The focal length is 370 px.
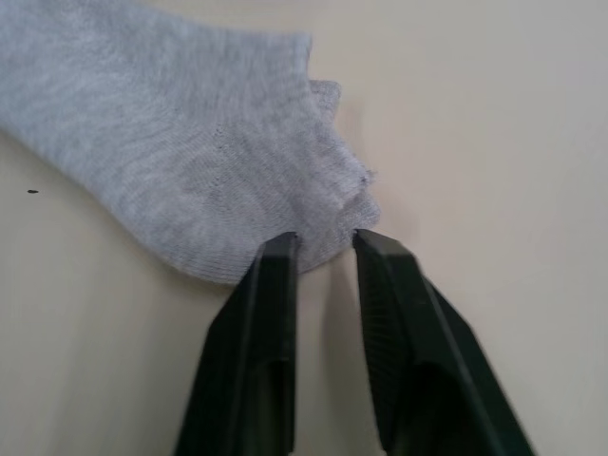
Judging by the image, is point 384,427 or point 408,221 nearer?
point 384,427

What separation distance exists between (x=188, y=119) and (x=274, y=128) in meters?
0.03

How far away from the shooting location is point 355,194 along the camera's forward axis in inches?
3.88

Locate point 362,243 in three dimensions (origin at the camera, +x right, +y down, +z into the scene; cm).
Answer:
(1.3, 0.4, 8.2)

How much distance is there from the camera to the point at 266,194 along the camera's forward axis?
0.343 ft

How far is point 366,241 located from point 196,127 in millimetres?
65

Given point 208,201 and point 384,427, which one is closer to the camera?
point 384,427

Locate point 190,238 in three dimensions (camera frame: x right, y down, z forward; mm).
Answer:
(-30, 3, 98)

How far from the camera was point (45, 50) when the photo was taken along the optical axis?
12.6cm

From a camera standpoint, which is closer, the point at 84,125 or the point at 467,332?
the point at 467,332

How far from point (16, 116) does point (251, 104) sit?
0.08 metres

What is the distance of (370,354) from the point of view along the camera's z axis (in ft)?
0.25

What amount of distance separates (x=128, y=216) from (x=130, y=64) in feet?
0.19

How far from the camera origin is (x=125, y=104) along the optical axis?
11.8 cm

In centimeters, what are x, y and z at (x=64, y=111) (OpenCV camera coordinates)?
(-7.9, -3.8, 12.1)

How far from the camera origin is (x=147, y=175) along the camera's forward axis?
10.5 centimetres

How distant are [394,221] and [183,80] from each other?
8.0 centimetres

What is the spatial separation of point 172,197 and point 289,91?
0.04 metres

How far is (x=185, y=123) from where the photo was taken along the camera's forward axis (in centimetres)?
11.4

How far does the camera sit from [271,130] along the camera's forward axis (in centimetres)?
10.8

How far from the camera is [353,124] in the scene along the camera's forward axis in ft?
0.41
